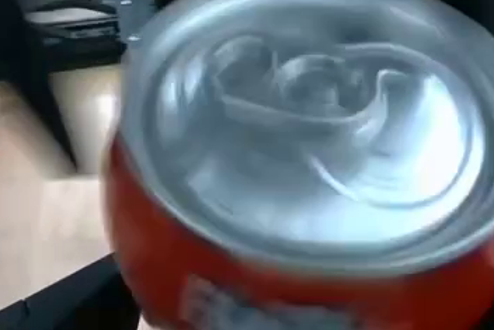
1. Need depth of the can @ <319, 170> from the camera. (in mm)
Roughly 60 mm
